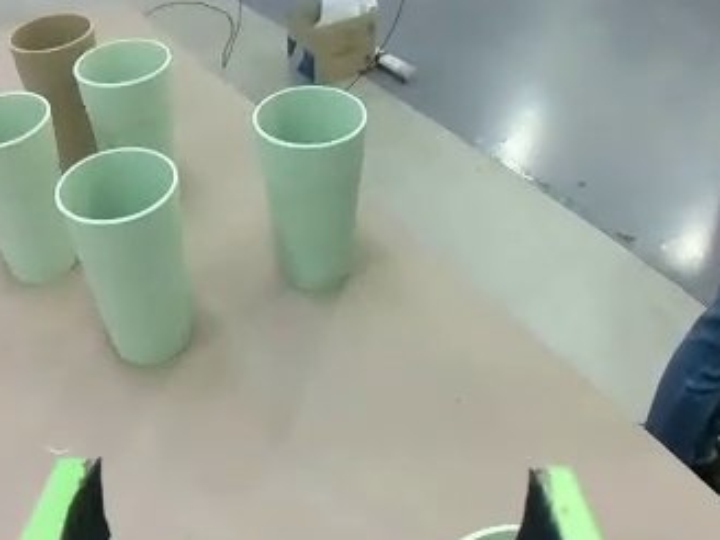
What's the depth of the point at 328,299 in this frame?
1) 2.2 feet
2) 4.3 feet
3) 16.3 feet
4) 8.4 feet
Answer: 1)
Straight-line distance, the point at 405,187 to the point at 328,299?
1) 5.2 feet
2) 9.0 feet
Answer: 1)
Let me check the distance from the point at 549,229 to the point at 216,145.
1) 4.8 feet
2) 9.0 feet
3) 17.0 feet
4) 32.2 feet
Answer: 1)
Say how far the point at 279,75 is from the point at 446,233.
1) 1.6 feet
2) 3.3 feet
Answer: 2)
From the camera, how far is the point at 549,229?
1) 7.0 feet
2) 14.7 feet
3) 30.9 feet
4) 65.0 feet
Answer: 1)
